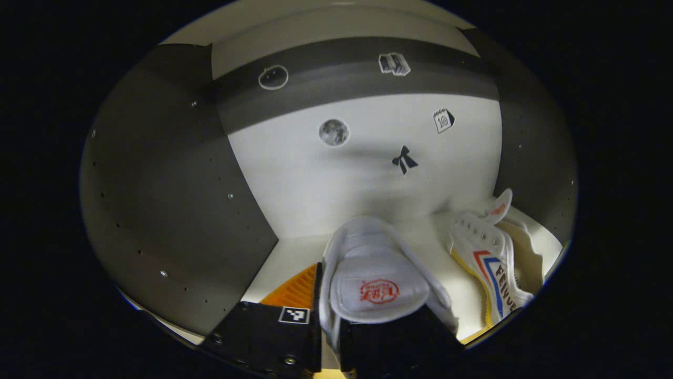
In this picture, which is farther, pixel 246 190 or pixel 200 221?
pixel 246 190

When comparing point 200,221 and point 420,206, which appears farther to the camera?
point 420,206

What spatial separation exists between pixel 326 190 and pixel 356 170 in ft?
0.183

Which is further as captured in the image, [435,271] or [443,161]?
[443,161]

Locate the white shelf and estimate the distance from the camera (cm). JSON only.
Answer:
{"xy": [294, 252], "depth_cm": 26.3}

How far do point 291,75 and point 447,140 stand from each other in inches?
9.69

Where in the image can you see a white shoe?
(376, 278)

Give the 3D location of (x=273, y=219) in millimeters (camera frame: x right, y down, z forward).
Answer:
(-112, 60, 288)

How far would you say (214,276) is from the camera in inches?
5.23

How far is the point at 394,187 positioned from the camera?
9.91 inches

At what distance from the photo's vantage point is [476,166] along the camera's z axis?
0.229 metres

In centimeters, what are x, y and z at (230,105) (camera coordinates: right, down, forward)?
(-15.1, -13.9, 17.7)

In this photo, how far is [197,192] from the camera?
0.148m

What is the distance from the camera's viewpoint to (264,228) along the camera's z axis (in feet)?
0.916

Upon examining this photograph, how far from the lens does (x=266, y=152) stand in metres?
0.218

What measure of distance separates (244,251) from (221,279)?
71 millimetres

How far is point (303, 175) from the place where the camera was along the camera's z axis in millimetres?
238

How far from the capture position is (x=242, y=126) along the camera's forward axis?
197mm

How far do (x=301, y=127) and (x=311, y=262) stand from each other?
21.8cm
